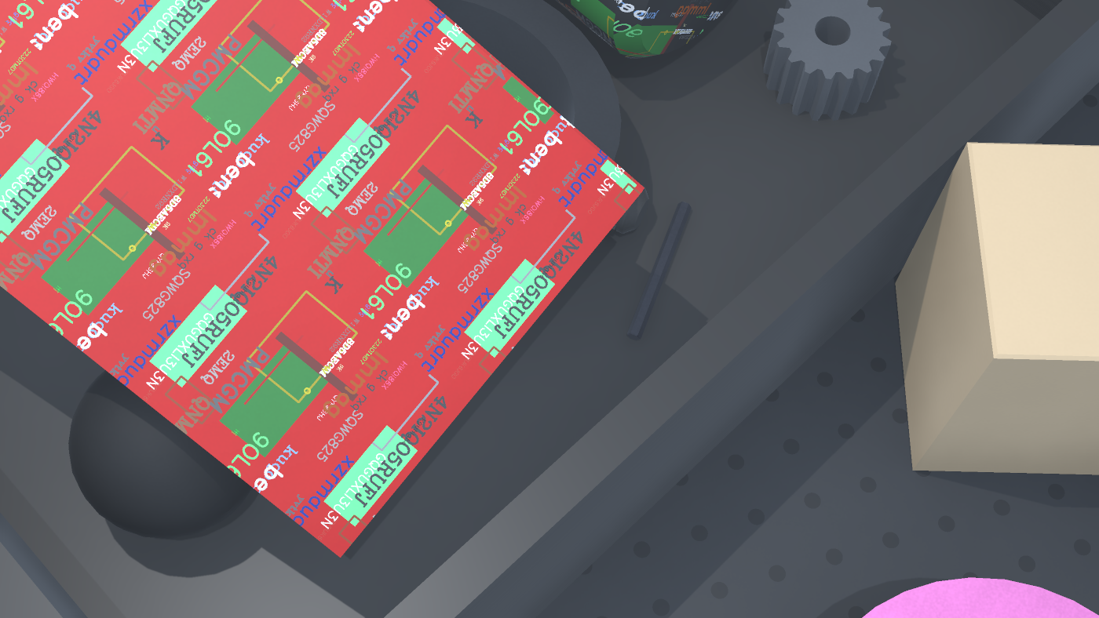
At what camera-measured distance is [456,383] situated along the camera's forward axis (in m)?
0.367

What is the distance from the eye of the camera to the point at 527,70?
1.467ft

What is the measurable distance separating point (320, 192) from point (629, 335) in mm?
118

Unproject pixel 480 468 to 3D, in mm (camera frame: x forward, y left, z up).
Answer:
(421, 20, -47)

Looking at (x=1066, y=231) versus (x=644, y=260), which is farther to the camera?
(x=644, y=260)

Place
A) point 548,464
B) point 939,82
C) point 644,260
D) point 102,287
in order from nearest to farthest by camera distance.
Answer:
point 102,287 → point 548,464 → point 644,260 → point 939,82

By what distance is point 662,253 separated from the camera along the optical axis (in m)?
0.448

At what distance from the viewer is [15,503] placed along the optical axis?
1.360 feet

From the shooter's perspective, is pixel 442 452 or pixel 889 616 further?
pixel 442 452

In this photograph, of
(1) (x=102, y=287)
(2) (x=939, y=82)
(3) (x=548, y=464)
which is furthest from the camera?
(2) (x=939, y=82)

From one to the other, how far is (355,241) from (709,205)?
140mm

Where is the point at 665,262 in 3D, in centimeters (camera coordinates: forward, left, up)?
(44.7, -3.6, 1.5)

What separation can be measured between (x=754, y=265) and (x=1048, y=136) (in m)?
0.113

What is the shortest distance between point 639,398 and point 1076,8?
17.4 centimetres

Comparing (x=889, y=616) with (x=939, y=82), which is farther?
(x=939, y=82)

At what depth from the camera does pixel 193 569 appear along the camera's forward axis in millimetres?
407

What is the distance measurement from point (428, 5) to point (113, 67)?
0.260 ft

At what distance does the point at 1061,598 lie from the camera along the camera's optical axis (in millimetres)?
360

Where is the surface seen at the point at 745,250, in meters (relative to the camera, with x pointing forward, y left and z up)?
(0.453, -0.062, 0.018)

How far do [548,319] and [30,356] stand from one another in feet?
0.515

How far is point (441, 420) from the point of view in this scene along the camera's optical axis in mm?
366

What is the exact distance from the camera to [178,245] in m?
0.355

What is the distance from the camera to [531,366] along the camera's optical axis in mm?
435
